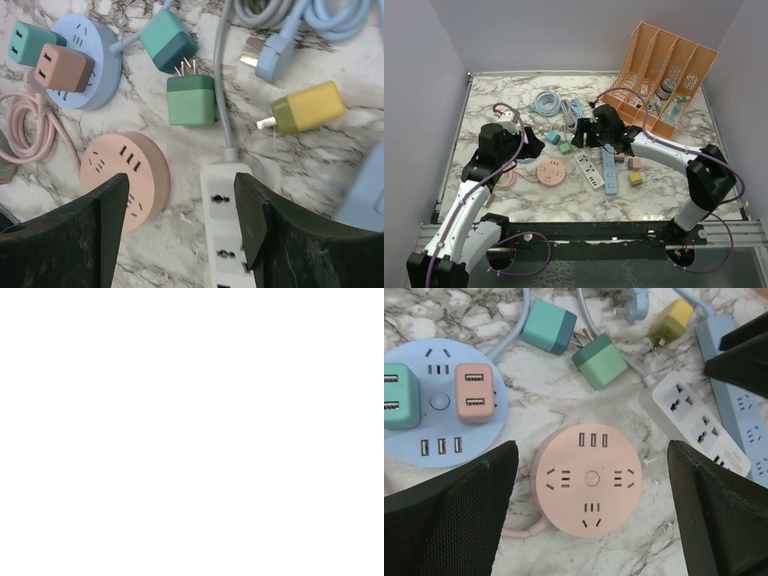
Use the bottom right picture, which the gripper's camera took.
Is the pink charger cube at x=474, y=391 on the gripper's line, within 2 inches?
no
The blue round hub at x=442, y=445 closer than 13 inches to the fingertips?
yes
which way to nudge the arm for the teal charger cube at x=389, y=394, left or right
Left, that's it.
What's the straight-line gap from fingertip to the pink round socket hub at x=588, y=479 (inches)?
roughly 6.0 inches
